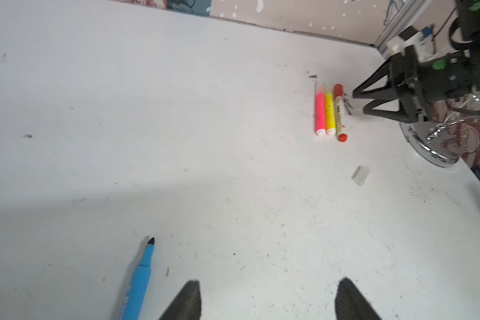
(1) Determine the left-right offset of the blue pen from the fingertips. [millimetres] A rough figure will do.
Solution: left by 111
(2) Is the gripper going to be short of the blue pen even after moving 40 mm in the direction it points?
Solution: Yes.
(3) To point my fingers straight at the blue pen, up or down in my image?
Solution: down
